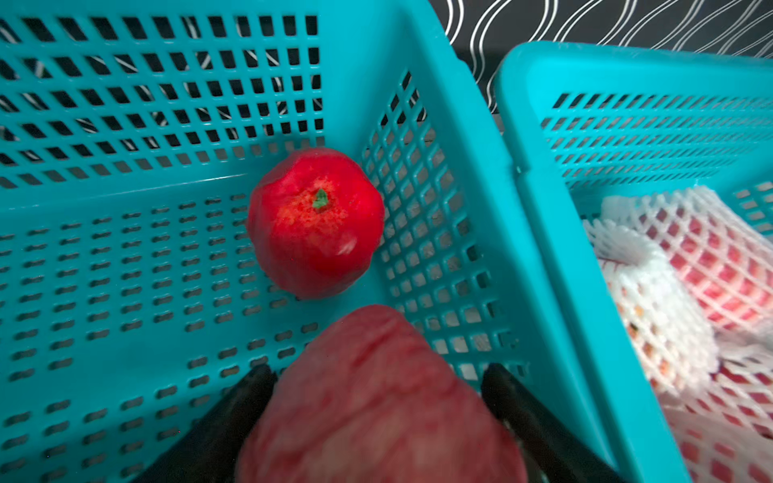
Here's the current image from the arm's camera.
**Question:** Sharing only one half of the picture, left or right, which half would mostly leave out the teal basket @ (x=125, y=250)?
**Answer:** right

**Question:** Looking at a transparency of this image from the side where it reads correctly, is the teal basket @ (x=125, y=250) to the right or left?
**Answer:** left

